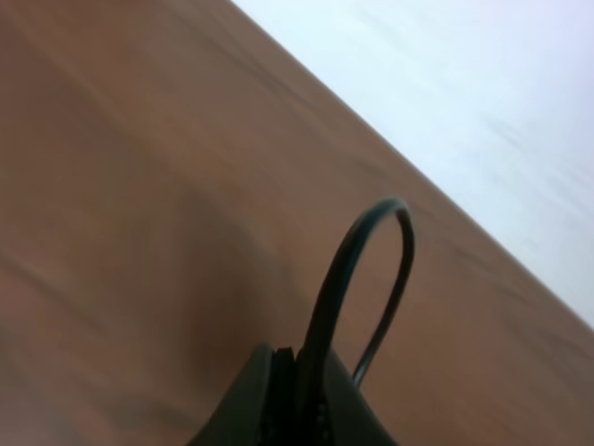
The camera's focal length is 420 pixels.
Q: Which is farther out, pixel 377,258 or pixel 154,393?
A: pixel 377,258
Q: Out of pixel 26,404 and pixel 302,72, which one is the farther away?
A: pixel 302,72
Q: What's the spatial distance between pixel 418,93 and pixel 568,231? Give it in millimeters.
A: 322
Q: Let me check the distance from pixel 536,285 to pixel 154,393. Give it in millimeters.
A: 631
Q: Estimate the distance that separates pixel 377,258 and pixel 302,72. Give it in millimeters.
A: 359
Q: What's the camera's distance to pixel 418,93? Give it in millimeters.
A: 658
